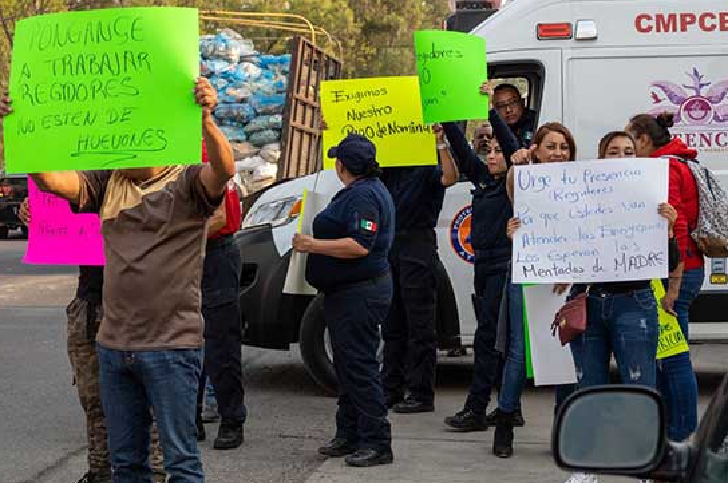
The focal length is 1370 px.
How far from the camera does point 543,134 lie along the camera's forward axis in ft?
21.5

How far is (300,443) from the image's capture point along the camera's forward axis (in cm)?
766

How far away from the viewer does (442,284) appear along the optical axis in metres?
8.83

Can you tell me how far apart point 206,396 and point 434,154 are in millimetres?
2044

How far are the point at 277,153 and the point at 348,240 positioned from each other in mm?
9056

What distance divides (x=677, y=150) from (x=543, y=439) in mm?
2143

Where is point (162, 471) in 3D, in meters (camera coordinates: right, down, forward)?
(-0.88, 1.00, 5.99)

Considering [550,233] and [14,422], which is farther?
[14,422]

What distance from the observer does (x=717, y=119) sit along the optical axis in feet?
28.1

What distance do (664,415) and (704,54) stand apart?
667cm

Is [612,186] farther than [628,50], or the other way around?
[628,50]

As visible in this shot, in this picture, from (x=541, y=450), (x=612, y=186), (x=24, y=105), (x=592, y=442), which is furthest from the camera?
(x=541, y=450)

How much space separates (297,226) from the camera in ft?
29.3

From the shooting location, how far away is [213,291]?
7364 mm

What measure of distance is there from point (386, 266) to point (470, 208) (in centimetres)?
183

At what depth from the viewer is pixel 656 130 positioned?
20.7 feet

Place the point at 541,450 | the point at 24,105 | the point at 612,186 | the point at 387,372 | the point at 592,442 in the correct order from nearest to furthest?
the point at 592,442 < the point at 24,105 < the point at 612,186 < the point at 541,450 < the point at 387,372

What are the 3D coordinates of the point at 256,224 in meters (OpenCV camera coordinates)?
(-0.73, -0.12, 9.32)

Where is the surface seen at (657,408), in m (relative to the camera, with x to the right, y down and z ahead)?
(0.49, 0.28, 2.31)

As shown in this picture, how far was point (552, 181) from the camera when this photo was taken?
625 cm

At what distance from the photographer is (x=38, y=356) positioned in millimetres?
10648

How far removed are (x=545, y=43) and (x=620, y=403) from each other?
6.52 m

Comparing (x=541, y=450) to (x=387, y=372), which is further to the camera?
(x=387, y=372)
